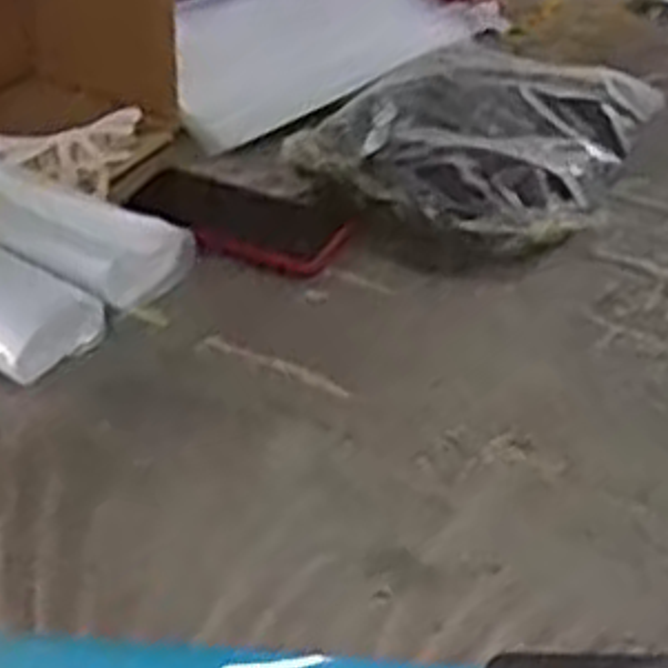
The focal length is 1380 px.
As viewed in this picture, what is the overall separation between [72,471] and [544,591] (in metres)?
0.283

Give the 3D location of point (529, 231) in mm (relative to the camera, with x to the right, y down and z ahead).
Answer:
(142, -74, 1027)

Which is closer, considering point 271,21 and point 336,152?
point 336,152

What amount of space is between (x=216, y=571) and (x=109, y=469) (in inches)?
4.21

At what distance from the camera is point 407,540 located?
785 millimetres

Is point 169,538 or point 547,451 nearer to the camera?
point 169,538

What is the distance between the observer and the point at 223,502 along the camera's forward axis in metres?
0.801

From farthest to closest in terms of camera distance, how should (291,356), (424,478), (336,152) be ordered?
(336,152), (291,356), (424,478)

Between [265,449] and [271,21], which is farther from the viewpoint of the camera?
[271,21]

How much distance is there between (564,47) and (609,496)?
0.688m

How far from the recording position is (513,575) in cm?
76.3

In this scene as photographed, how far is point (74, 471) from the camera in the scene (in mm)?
812

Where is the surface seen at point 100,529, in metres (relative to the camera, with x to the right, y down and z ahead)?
(-0.132, 0.110, 0.773)

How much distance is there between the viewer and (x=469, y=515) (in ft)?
2.643

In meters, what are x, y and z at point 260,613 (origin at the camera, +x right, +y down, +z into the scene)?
(-0.039, 0.149, 0.727)

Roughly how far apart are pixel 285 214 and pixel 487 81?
0.194m

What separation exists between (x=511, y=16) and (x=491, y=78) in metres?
0.292

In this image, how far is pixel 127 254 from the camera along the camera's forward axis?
0.951m

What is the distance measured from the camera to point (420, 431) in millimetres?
883

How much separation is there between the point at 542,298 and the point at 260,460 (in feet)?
0.903

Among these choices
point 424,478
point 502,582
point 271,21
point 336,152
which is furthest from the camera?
point 271,21

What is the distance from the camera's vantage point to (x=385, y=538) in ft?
2.570

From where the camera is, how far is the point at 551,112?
1119 millimetres
